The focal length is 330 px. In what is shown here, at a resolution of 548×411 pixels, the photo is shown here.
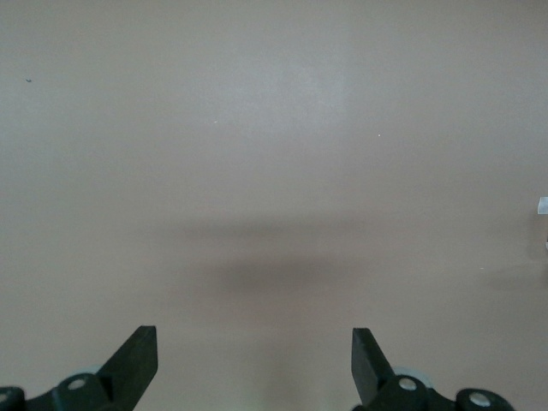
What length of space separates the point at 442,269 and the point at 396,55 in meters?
0.381

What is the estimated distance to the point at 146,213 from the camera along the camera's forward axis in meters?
0.589

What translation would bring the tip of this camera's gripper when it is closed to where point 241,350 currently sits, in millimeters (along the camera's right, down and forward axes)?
(-56, 209, 471)

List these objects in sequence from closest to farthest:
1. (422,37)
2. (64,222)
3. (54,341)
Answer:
1. (422,37)
2. (64,222)
3. (54,341)

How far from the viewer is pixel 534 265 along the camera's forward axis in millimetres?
598

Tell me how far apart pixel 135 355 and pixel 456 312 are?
640 millimetres

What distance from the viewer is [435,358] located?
0.634 m

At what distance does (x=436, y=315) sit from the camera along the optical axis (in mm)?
618

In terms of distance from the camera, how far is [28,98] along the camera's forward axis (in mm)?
556

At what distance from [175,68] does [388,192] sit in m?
0.417

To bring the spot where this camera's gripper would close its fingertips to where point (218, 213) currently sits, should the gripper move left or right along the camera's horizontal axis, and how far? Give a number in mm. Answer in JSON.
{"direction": "left", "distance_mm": 92}

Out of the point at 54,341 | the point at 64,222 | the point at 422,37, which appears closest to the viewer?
the point at 422,37

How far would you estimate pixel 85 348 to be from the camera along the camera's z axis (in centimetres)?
63.8

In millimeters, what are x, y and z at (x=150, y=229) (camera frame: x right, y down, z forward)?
(-227, 37, 595)

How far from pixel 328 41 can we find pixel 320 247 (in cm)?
34.5

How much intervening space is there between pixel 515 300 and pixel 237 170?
566mm

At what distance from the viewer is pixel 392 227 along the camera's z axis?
0.589m

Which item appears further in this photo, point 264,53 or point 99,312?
point 99,312

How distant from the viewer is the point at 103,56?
54.2 centimetres

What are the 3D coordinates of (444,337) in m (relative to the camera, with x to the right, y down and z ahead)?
(0.320, 0.245, 0.626)

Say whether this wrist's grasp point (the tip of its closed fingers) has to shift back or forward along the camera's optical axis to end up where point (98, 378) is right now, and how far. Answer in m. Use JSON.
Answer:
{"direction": "back", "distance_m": 0.059}

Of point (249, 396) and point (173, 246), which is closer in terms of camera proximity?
point (173, 246)

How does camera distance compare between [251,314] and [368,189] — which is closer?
[368,189]

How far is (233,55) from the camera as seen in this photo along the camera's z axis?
0.540m

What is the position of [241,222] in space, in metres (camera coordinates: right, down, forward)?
(-0.062, 0.023, 0.590)

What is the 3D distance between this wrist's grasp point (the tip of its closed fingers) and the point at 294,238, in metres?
0.432

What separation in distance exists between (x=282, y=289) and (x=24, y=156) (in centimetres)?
51.3
